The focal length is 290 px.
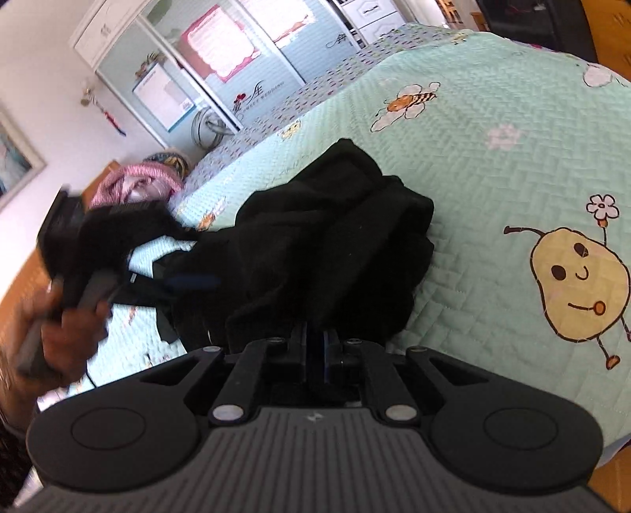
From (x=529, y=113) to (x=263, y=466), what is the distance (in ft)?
1.347

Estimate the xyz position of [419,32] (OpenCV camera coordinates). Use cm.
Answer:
(41.1, -90.1, 87.6)

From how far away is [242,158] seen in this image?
1004 mm

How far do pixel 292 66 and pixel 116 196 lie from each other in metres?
1.710

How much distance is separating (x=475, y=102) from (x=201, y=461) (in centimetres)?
47.9

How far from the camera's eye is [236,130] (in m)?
2.450

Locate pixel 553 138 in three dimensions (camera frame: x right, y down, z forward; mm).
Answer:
(251, -126, 219)

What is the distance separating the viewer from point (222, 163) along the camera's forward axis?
1.225 meters

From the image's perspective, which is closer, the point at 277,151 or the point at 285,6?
the point at 277,151

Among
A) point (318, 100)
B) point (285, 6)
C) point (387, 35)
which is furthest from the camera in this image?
point (285, 6)

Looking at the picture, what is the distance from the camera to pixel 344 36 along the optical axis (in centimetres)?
187.1

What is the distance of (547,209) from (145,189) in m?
1.717

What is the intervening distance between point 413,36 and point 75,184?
2.252 m

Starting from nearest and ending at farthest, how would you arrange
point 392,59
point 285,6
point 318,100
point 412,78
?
point 412,78, point 392,59, point 318,100, point 285,6

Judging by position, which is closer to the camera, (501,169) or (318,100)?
(501,169)

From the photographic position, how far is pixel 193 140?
8.217ft

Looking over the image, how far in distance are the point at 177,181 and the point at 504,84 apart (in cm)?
165.0

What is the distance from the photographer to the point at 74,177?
1538 mm

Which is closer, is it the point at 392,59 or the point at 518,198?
the point at 518,198

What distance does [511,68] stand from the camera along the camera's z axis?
34.2 cm

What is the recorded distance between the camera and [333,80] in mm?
1067

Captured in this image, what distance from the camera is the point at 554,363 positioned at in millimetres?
125

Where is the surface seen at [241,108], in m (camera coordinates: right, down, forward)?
(-0.668, -1.313, 2.308)
